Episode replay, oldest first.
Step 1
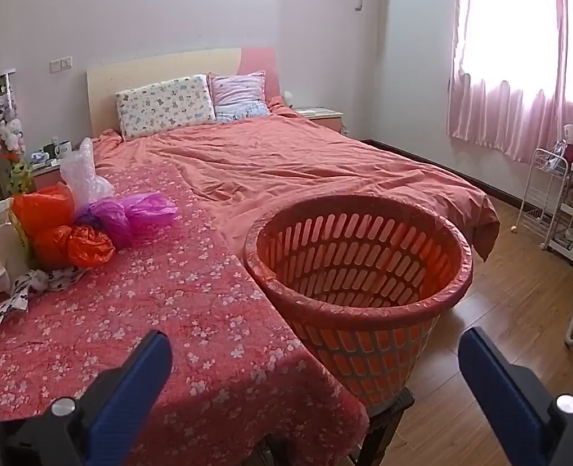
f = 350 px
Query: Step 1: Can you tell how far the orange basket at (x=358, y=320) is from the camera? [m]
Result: 0.29 m
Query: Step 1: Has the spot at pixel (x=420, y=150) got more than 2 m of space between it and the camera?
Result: yes
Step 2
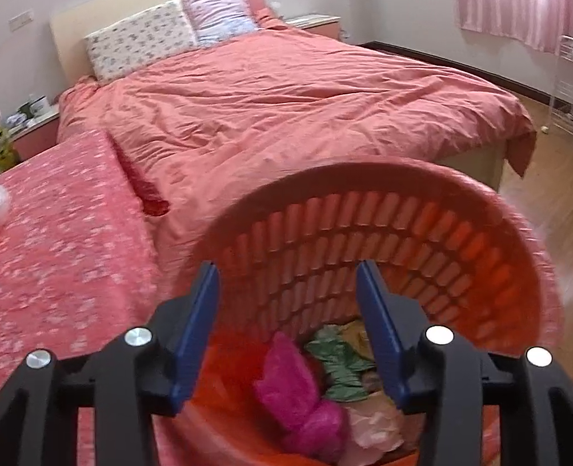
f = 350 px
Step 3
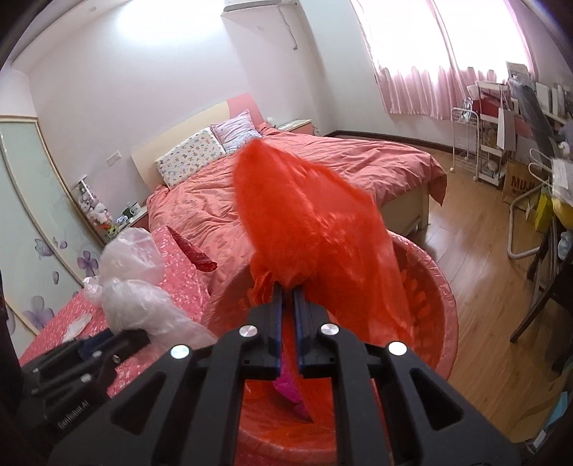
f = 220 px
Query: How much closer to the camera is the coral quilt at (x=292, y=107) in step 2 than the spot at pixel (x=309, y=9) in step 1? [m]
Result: 1.54 m
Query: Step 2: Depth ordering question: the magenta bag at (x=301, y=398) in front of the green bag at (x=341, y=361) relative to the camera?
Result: yes
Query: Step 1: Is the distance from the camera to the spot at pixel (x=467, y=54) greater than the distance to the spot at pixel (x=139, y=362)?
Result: yes
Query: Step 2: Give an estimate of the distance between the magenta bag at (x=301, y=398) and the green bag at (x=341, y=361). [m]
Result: 0.08 m
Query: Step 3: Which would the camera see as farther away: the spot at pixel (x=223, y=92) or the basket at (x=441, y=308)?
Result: the spot at pixel (x=223, y=92)
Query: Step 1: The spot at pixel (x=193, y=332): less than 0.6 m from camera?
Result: yes
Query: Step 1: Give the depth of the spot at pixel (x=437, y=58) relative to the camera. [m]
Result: 2.42 m
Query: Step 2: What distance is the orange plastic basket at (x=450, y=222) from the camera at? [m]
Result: 0.29 m
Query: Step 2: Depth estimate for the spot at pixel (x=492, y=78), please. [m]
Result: 1.99 m
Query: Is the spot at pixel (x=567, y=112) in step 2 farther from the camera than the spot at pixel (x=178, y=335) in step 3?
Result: yes
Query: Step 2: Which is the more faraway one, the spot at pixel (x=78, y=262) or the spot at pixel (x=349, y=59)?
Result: the spot at pixel (x=349, y=59)
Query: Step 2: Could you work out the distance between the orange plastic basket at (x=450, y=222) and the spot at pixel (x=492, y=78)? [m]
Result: 2.39 m
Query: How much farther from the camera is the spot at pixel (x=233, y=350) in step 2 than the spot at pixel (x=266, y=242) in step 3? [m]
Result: 0.18 m
